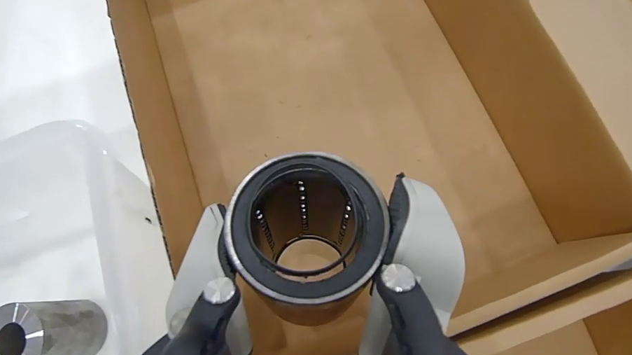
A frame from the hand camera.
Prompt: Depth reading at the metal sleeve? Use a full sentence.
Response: The camera sees the metal sleeve at a depth of 15.5 cm.

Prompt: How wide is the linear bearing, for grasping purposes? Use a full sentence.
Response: Edge to edge, the linear bearing spans 5.2 cm.

